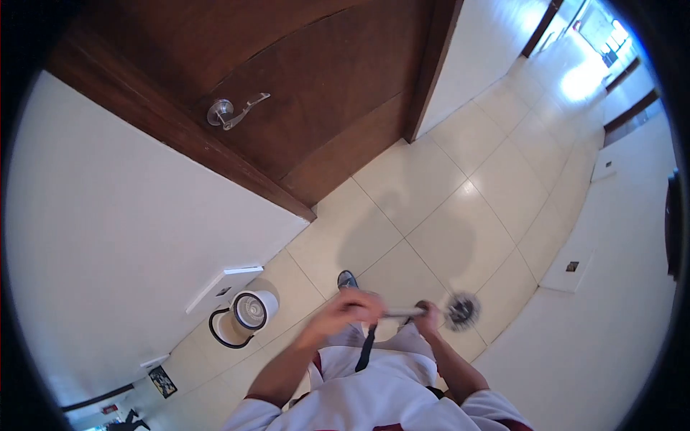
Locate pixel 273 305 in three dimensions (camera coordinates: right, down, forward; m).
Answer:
(-0.423, 0.480, 1.199)

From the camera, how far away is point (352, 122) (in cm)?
82.6

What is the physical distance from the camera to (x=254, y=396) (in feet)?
0.951

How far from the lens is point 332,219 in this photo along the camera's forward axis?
1291 millimetres

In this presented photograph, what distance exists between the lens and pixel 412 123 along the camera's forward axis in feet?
3.987

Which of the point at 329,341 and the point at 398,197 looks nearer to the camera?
the point at 329,341

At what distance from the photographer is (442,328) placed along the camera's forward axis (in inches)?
45.48

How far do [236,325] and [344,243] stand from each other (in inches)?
36.47

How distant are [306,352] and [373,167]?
1160 millimetres

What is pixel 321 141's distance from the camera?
806mm

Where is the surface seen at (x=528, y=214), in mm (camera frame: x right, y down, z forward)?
(1269, -65, 1137)

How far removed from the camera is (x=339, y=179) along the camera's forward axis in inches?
50.08

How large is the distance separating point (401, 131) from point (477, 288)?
3.606 ft

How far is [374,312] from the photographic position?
0.333 m

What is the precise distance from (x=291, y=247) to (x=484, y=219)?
1.227m

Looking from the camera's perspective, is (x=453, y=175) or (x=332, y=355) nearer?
(x=332, y=355)

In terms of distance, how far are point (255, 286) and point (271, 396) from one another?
107.7 centimetres

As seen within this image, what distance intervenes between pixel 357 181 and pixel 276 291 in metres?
0.845

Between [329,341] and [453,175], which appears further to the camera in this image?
[453,175]

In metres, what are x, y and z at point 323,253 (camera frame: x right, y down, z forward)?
(-0.128, 0.170, 1.264)

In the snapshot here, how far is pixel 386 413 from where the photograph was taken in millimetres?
221

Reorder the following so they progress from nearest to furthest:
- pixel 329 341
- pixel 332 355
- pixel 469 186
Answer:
pixel 332 355
pixel 329 341
pixel 469 186

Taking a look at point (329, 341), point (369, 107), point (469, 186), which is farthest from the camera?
point (469, 186)
